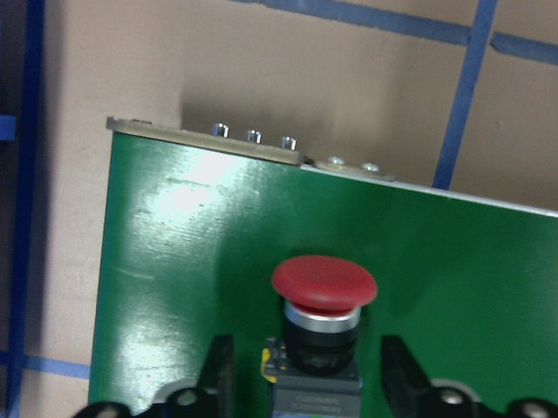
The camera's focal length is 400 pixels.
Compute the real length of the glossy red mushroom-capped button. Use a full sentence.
The object referred to as the glossy red mushroom-capped button is roughly 4 centimeters long.
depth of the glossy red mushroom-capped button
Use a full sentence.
The camera sees the glossy red mushroom-capped button at a depth of 15 centimeters.
